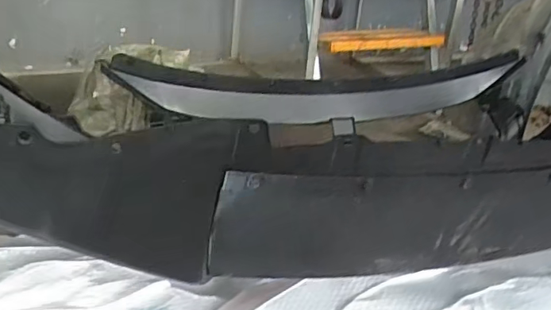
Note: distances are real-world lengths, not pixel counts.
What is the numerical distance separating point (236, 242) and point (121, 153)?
0.705 feet

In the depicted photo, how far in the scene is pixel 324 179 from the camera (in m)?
0.791

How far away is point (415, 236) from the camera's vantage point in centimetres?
90.1

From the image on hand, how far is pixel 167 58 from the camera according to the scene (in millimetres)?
1371

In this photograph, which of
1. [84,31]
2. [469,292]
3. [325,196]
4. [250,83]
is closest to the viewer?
[325,196]

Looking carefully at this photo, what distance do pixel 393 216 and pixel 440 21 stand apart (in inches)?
67.00

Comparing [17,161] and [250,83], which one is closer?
[17,161]

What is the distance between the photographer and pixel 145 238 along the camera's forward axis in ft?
2.513

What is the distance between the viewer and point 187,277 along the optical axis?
0.809m

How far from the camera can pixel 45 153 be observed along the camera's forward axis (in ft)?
2.166

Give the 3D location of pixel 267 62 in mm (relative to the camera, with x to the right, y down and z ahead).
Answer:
(-38, -464, 2725)

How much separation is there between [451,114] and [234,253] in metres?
1.655

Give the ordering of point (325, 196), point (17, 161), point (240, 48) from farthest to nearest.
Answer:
point (240, 48) → point (325, 196) → point (17, 161)

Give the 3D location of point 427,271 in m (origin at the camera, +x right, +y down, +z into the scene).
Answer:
(0.260, 0.199, 0.928)

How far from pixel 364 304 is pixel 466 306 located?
0.165 meters

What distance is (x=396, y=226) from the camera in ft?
2.873

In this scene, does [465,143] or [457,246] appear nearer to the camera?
[465,143]

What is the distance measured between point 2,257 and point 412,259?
824 mm

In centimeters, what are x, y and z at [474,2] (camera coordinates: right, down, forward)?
(84.4, -64.6, 230.7)

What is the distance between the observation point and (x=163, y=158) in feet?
2.345

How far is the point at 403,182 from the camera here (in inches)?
32.61

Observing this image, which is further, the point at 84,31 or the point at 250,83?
the point at 84,31

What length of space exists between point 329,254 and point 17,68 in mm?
2054
